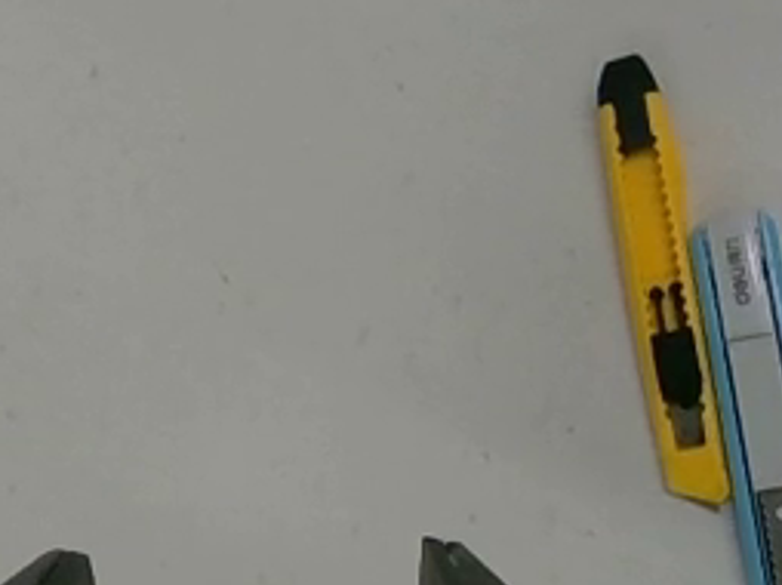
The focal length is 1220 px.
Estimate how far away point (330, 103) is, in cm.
31.8
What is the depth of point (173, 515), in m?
0.321
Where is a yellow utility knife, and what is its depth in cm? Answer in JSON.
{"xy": [644, 152], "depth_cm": 27.5}
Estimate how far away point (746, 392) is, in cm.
25.9
